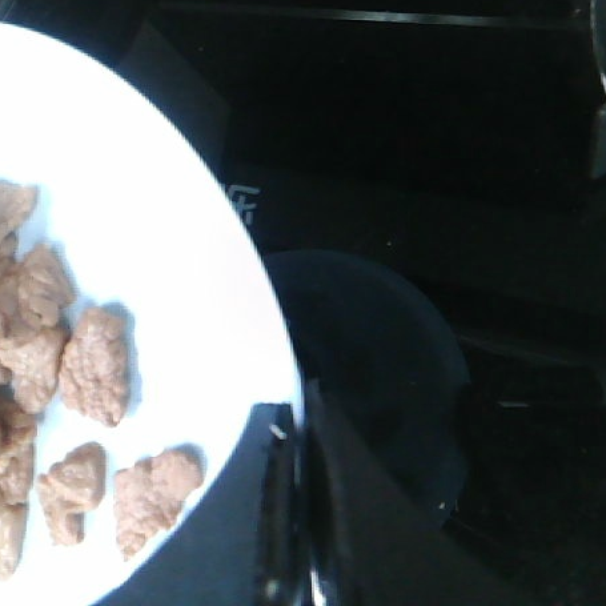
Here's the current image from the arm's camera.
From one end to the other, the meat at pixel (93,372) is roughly 2.4cm.
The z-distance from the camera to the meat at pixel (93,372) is 14.4cm.
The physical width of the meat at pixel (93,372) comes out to 1.5cm.
